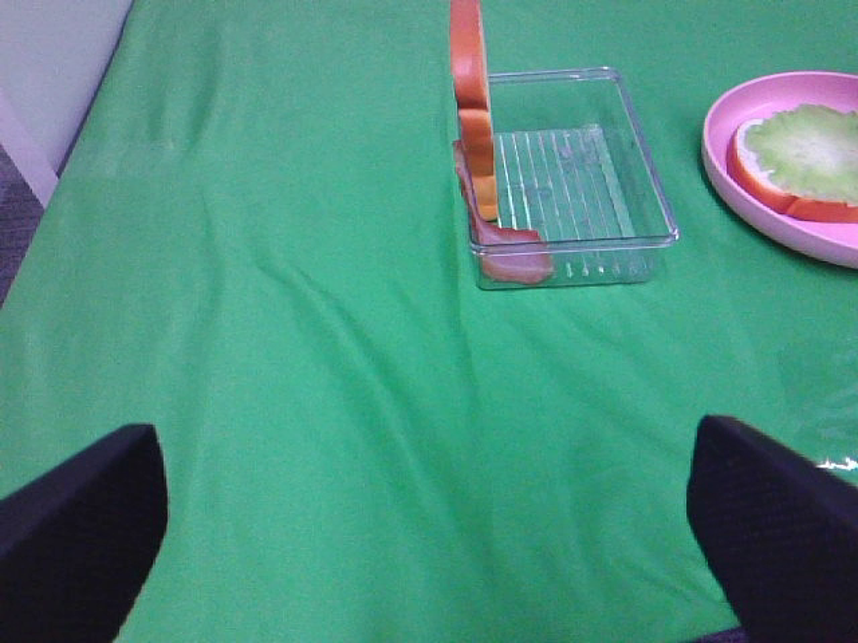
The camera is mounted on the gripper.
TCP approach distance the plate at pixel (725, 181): 0.37 metres
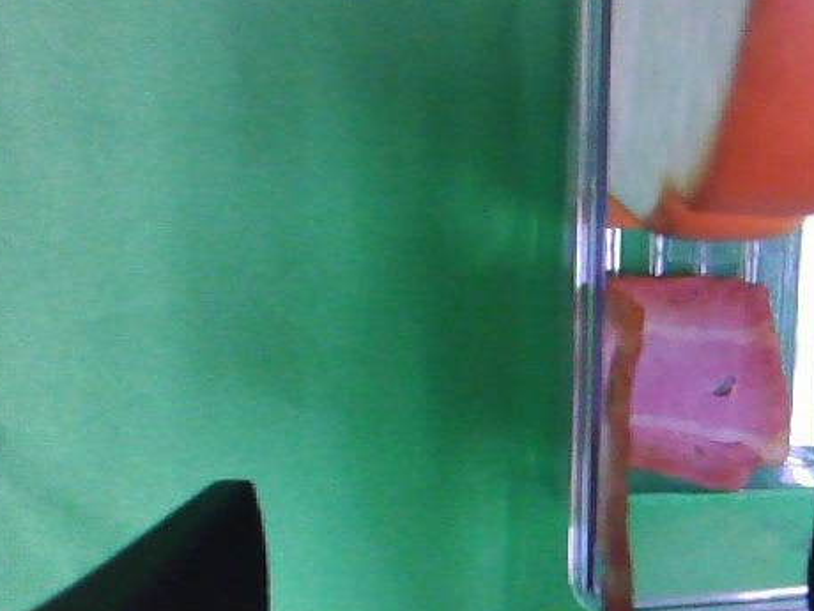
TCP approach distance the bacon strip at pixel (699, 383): 0.08 metres
